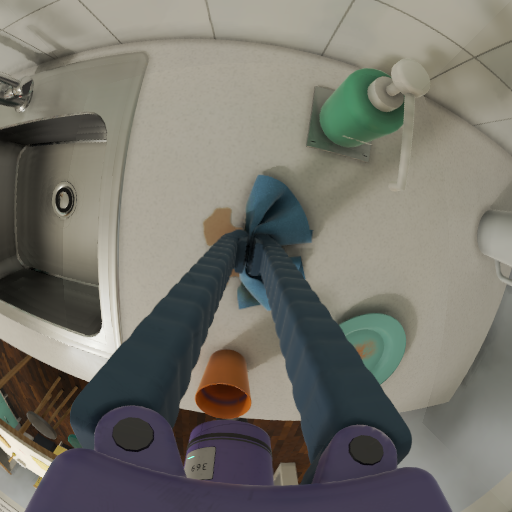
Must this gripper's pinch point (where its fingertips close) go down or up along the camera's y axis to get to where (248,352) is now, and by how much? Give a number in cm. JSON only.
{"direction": "down", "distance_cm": 15.5}

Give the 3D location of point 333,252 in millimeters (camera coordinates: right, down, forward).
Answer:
(106, -5, 325)

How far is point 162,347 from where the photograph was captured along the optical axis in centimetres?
7.7

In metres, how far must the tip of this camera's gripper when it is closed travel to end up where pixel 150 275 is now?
0.147

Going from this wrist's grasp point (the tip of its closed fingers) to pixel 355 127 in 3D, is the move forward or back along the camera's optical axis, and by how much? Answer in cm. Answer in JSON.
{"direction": "back", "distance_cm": 10.0}

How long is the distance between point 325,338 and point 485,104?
0.411m

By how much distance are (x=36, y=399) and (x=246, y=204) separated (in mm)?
3243

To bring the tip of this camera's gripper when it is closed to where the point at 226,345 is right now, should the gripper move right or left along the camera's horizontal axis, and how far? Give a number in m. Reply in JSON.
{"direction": "left", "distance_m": 0.037}

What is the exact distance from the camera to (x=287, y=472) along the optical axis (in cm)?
167.8

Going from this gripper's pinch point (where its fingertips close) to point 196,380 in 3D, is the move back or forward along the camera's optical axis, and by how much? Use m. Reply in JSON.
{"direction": "forward", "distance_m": 0.074}

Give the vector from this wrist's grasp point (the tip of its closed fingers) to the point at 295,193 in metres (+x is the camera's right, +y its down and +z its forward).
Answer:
(0.059, -0.074, 0.001)

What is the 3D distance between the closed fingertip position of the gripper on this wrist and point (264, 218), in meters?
0.046

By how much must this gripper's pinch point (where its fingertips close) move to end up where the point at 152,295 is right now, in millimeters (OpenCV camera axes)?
(-143, 63, 32)

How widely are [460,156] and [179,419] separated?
7.129ft

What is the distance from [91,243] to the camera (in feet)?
1.583

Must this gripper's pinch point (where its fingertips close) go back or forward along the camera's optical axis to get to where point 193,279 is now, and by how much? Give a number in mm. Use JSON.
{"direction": "back", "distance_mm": 162}

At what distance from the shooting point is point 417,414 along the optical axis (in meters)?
0.590

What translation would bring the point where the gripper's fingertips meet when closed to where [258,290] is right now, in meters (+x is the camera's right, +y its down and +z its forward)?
(0.012, 0.049, 0.006)

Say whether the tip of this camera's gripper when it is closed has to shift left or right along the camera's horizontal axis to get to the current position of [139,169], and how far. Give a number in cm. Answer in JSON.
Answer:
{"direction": "left", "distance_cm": 14.7}

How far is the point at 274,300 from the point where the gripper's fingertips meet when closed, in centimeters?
13.7
